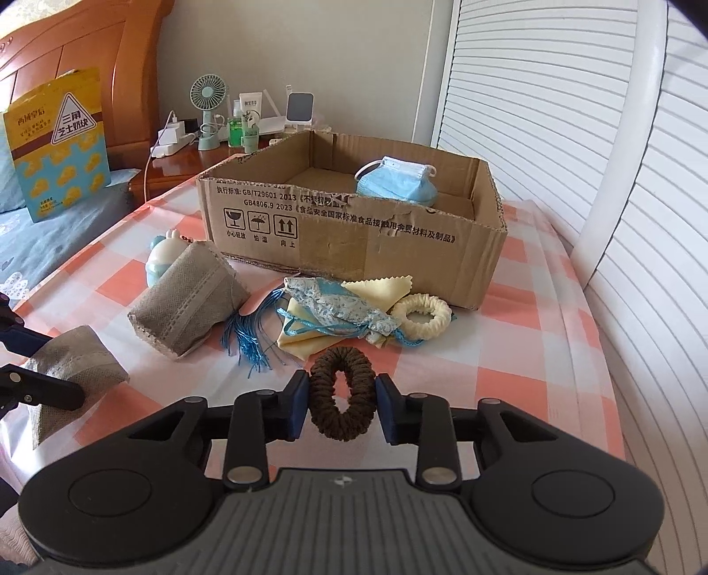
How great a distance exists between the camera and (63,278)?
0.833 ft

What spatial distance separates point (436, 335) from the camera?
230 millimetres

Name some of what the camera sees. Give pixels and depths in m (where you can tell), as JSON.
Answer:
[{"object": "open cardboard box", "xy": [354, 239], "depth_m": 0.243}, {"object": "cream scrunchie", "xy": [425, 316]}, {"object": "brown scrunchie", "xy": [341, 356], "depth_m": 0.148}, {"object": "floral sachet", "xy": [336, 305], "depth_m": 0.203}, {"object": "blue face mask", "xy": [394, 182], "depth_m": 0.342}, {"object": "yellow cloth", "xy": [381, 285], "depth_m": 0.239}]

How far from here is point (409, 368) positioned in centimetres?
21.4

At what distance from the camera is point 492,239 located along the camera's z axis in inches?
8.21

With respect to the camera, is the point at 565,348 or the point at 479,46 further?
the point at 479,46

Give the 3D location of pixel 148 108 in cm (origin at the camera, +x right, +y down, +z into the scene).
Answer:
(-52.5, -52.6, 65.6)

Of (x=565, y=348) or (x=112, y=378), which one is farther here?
(x=565, y=348)

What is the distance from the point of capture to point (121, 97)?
608mm

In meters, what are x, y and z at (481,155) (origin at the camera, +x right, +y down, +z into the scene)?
(0.326, -0.352, 0.675)

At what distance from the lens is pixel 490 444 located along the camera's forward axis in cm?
7.0

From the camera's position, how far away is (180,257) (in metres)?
0.220

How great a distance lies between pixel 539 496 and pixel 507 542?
0.013 metres

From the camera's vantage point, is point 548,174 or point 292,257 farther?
point 548,174

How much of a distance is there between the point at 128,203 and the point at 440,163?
680 millimetres

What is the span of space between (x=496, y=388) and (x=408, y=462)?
0.084 m

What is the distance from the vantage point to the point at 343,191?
1.315 ft

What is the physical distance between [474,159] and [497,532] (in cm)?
44.8
